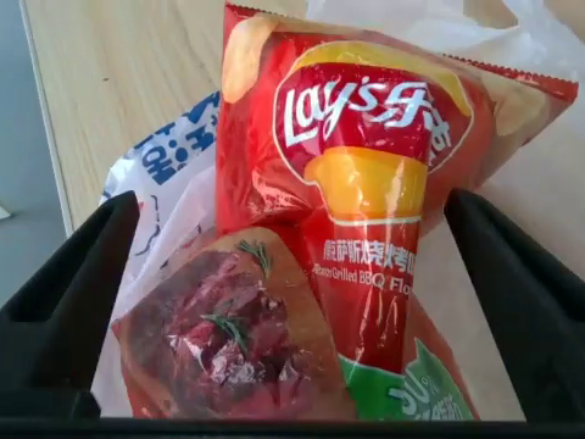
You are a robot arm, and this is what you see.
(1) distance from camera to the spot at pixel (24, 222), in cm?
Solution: 127.5 cm.
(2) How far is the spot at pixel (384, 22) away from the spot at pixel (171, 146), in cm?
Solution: 15.2 cm.
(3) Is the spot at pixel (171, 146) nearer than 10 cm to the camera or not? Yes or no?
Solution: No.
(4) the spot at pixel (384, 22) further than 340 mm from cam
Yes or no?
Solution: No.
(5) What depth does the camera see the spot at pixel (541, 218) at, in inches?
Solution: 9.8 in.
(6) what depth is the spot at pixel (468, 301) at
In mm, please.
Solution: 194 mm.
